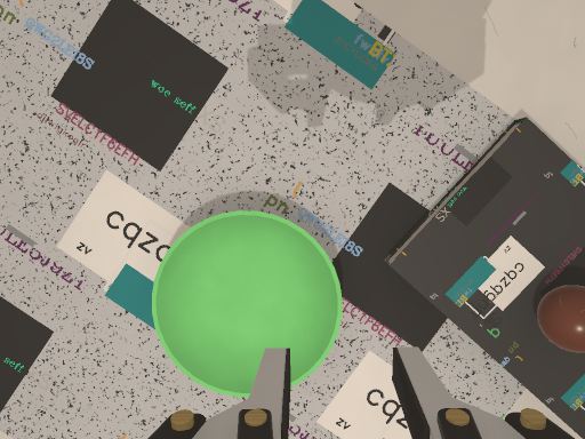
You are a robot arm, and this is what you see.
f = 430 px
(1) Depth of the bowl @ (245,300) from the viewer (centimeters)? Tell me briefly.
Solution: 31.9 cm or so.
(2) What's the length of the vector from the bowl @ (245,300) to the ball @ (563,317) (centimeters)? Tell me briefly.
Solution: Around 20.8 cm.
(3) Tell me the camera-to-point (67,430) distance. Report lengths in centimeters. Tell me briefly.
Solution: Roughly 33.4 cm from the viewpoint.
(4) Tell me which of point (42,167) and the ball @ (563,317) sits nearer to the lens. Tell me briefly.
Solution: Closer: the ball @ (563,317)
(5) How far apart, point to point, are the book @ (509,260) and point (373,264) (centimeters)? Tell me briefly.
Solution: The distance is about 9.3 cm.
